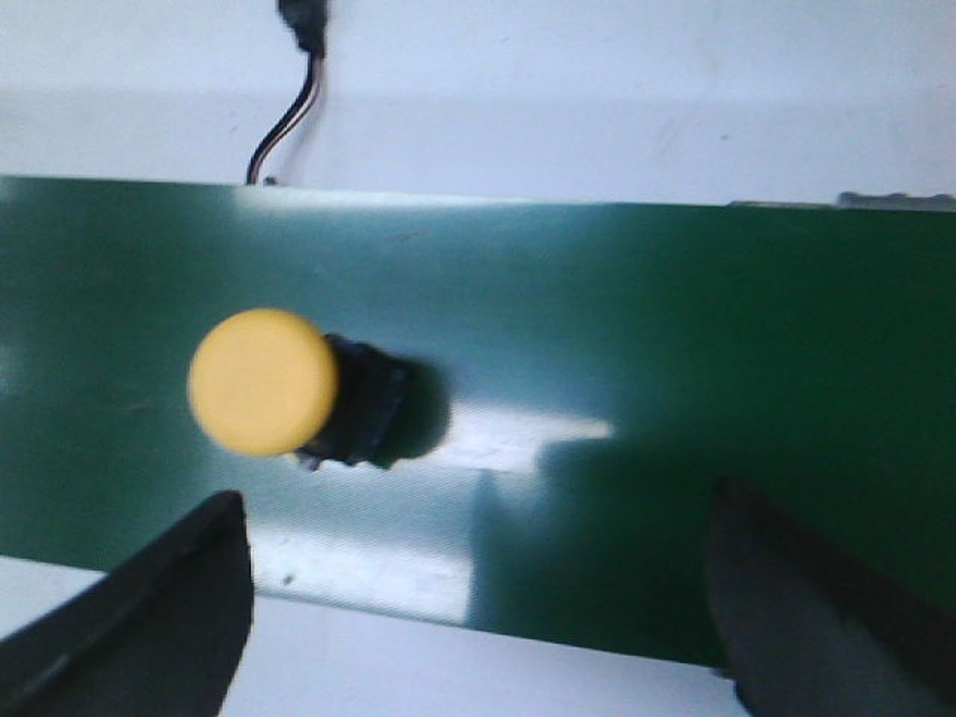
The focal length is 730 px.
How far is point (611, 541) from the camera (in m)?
0.234
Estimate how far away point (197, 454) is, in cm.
26.1
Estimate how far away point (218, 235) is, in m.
0.272
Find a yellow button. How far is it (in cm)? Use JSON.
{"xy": [263, 372], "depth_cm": 17.7}
